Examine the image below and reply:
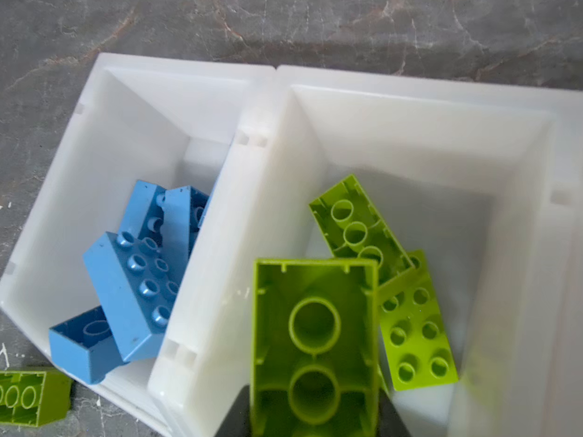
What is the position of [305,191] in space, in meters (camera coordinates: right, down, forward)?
(0.009, -0.014, 0.177)

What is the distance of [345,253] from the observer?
0.160 meters

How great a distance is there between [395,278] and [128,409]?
0.537 ft

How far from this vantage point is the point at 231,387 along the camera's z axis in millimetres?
150

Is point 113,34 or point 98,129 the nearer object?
point 98,129

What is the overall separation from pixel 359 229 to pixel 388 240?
1.5 cm

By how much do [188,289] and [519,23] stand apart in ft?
0.791

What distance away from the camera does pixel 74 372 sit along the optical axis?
0.169 metres

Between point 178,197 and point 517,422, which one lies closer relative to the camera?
point 517,422

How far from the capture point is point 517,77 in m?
0.180

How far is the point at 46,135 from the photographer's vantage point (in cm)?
33.3

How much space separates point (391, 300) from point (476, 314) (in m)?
0.041

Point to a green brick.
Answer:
[314, 321]

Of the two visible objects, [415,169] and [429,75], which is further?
[429,75]

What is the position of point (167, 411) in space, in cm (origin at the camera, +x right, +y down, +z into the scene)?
(-4.8, 7.1, 12.6)

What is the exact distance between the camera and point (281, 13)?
259 millimetres

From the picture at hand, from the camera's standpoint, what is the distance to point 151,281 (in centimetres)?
17.0

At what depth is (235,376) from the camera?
0.495ft
